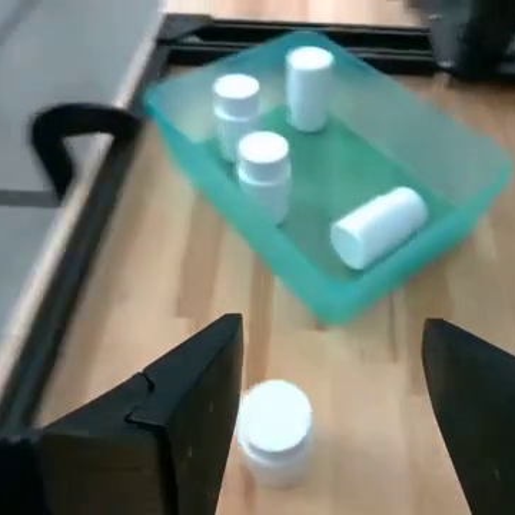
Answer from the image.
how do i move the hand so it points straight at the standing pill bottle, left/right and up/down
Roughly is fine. Left: 1 in and down: 4 in.
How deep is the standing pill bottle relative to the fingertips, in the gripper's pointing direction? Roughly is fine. 4 in.
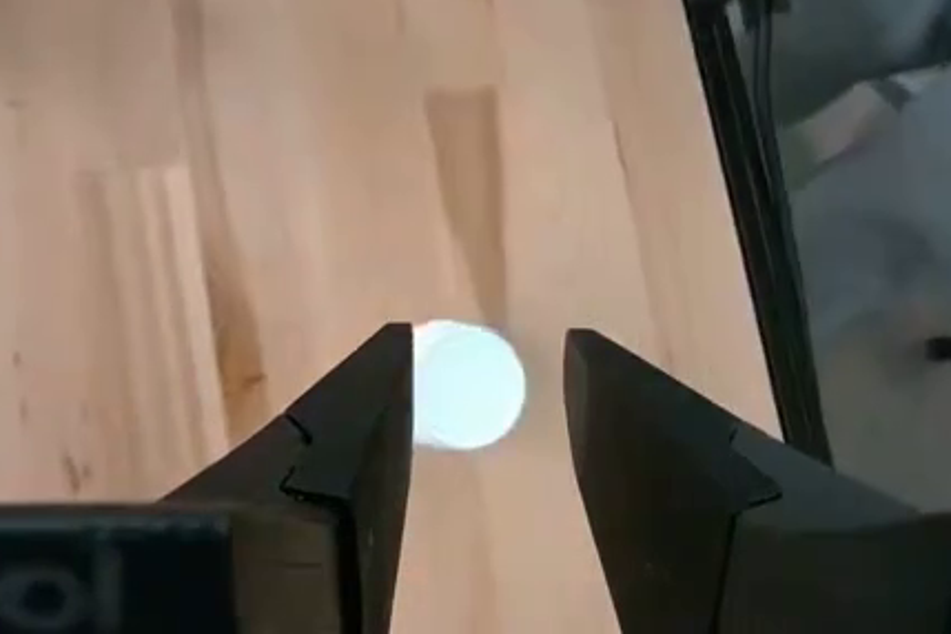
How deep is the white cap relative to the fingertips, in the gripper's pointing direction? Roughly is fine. 4 in.
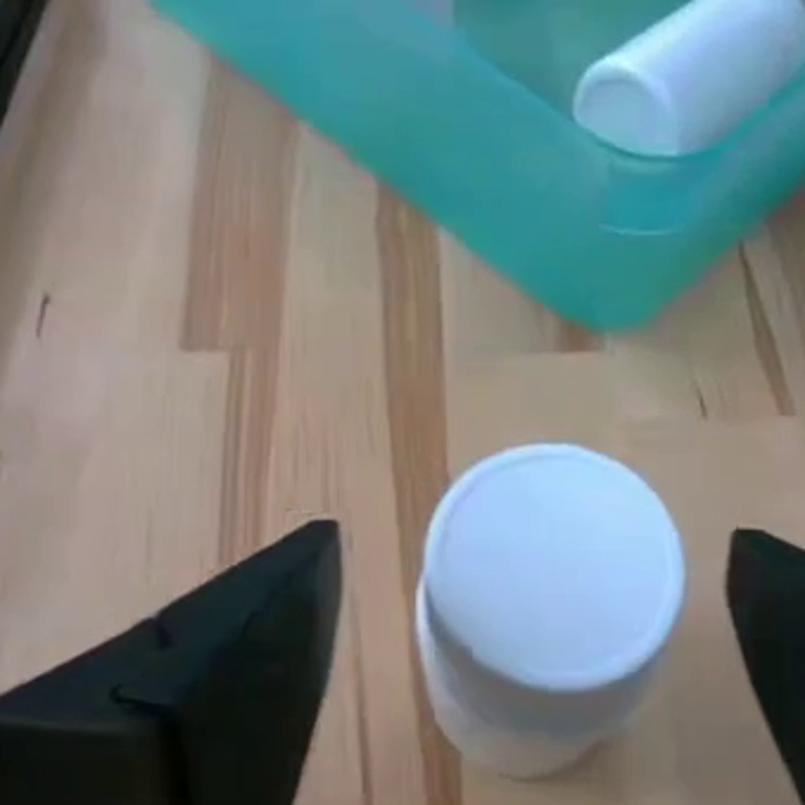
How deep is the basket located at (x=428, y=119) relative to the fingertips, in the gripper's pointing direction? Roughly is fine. 4 in.
